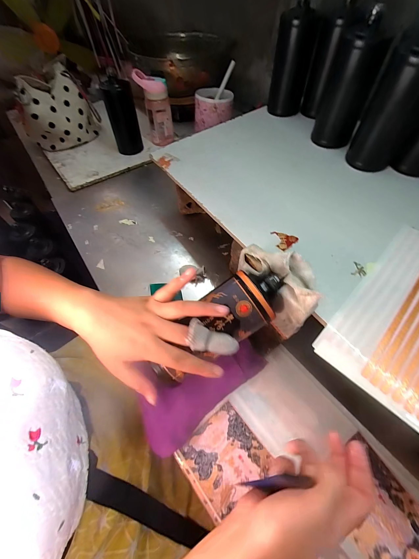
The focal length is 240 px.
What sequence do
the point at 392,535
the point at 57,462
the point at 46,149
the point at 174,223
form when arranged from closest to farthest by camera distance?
the point at 57,462 → the point at 392,535 → the point at 174,223 → the point at 46,149

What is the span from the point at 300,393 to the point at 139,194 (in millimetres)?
583

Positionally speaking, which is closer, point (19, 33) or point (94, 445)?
point (94, 445)

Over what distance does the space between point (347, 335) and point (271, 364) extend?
140 millimetres

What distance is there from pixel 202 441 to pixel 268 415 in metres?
0.10

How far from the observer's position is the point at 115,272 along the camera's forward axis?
0.50 metres

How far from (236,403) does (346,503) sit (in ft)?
0.54

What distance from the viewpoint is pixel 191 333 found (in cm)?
26.3

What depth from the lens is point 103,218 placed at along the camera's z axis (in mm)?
579

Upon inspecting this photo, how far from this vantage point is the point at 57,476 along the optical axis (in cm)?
22.2

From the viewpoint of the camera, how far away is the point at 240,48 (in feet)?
2.18

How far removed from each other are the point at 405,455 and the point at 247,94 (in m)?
1.05

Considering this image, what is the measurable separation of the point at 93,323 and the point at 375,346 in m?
0.34

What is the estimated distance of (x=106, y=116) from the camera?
0.76 metres

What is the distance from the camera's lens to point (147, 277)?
1.646 feet

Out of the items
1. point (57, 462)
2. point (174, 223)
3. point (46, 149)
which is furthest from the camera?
point (46, 149)

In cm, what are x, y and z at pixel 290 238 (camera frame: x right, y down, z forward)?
(12.9, -6.6, 37.6)

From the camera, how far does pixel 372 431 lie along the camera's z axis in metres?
0.33

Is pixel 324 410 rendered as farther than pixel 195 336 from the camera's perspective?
Yes

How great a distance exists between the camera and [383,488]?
1.013 feet

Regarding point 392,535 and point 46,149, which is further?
point 46,149

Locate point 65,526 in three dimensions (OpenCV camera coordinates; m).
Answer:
(-0.133, 0.227, 0.217)

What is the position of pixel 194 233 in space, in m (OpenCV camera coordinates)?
(-0.034, -0.105, 0.544)
